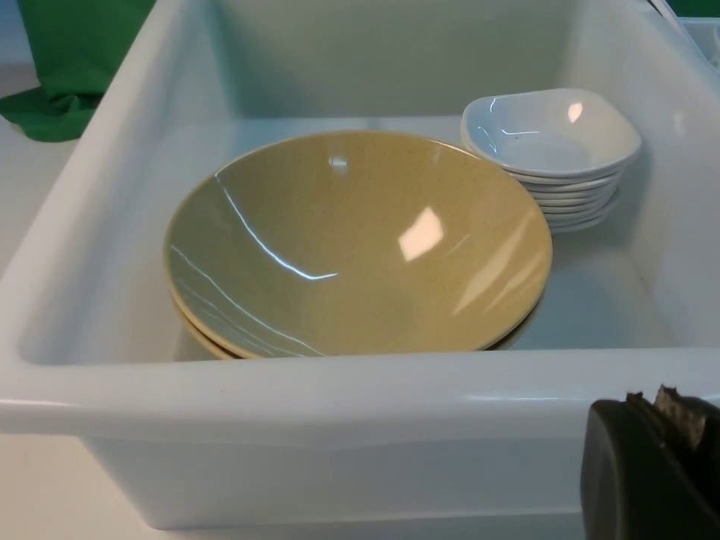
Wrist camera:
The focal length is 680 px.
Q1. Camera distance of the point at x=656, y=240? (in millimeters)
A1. 483 millimeters.

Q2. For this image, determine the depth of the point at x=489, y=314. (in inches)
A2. 15.2 inches.

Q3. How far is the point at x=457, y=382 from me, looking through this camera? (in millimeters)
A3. 249 millimeters.

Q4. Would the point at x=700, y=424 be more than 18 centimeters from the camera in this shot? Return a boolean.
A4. False

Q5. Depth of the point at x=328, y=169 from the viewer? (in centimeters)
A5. 47.3 centimeters.

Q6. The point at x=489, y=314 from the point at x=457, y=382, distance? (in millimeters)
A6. 144 millimeters.

